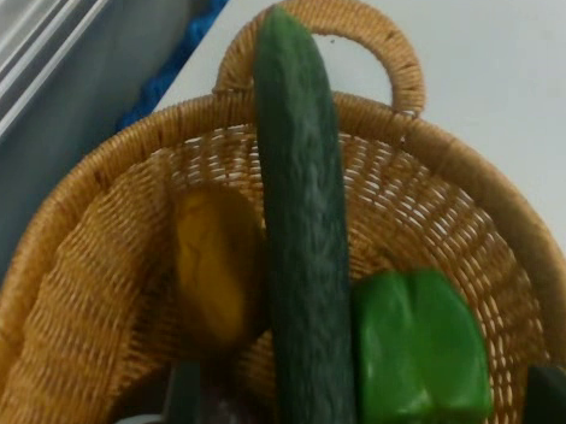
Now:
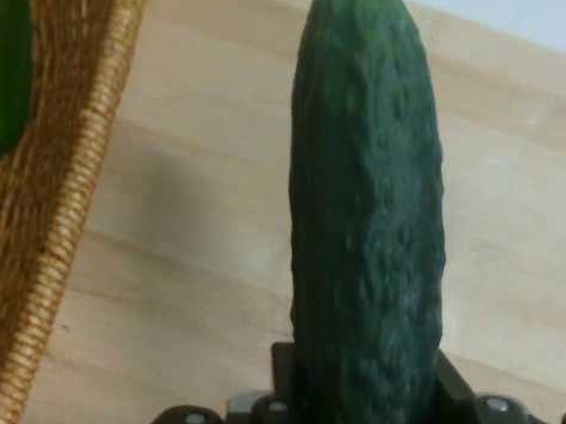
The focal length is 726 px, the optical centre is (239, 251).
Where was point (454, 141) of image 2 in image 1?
out of view
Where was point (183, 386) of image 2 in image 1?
out of view
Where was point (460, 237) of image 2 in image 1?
out of view
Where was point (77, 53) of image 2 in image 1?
[502, 355]
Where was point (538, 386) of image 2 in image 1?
out of view
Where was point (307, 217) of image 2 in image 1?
out of view
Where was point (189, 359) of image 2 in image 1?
out of view
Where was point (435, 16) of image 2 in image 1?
out of view
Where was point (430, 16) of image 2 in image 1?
out of view
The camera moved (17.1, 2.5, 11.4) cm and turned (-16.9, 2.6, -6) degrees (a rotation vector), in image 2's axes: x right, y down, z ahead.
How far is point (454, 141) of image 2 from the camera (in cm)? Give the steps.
In image 1: out of view, so can't triangulate
Depth ~ 30.5 cm
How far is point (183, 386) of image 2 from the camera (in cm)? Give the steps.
In image 1: out of view, so can't triangulate
Depth ~ 27.4 cm
